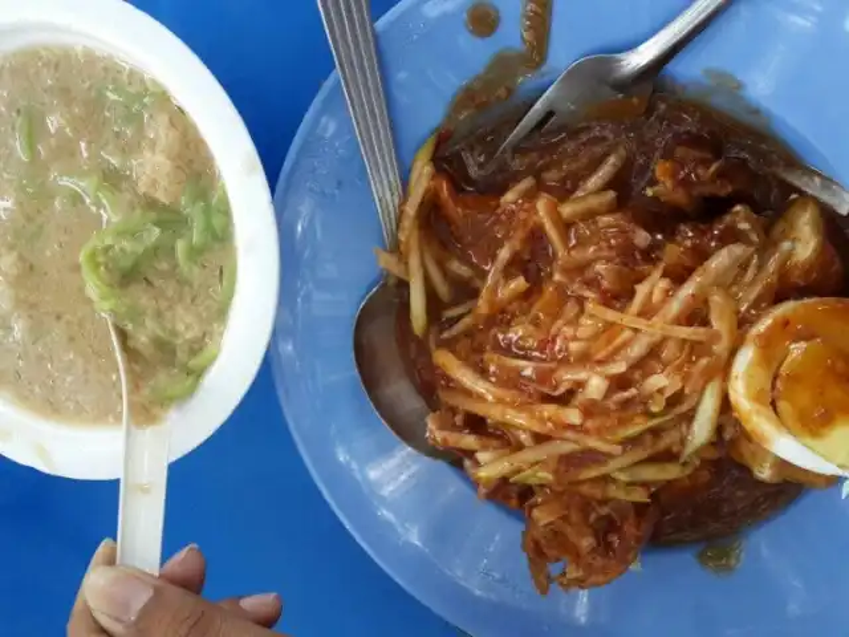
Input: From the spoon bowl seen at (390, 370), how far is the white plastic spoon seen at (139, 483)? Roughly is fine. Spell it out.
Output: three inches
